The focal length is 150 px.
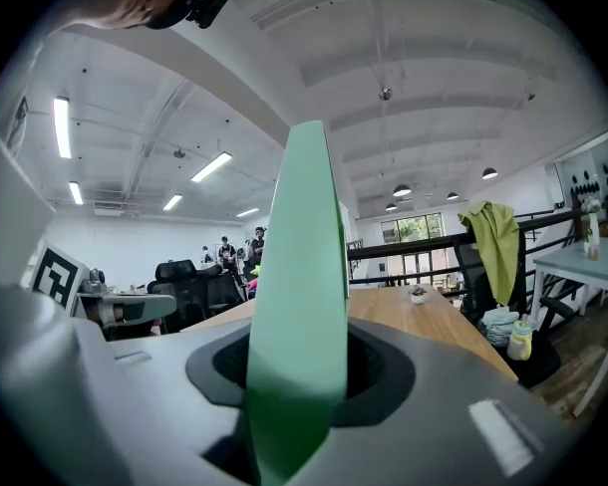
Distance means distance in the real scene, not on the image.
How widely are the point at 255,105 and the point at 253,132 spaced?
8.135 ft

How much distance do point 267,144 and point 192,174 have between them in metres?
2.384

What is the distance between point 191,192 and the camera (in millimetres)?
4408

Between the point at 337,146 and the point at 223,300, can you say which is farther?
the point at 337,146

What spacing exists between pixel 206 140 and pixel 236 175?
1.696m

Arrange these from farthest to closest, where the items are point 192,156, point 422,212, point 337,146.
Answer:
1. point 422,212
2. point 337,146
3. point 192,156

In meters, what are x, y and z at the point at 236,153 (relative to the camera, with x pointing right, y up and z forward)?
(-1.706, 2.260, 3.288)

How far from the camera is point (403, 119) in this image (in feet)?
8.163

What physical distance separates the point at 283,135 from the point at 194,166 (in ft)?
11.614

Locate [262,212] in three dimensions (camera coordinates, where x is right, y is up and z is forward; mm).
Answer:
(-1819, 1337, 6397)

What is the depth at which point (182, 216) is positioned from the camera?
4629 mm

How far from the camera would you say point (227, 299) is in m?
1.442

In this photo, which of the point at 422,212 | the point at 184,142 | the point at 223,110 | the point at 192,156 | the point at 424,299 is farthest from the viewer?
the point at 422,212

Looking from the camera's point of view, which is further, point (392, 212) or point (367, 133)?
point (392, 212)

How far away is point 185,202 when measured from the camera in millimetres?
4752

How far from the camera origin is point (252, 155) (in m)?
3.551

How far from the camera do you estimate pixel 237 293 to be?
156.3 cm

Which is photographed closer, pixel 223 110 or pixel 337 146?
pixel 223 110

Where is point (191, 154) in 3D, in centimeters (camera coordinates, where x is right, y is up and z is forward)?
(-266.9, 209.4, 276.8)

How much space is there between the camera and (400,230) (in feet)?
20.058

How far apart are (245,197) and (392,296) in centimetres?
634.4

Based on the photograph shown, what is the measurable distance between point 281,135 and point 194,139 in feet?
8.732

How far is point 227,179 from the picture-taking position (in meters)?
4.326
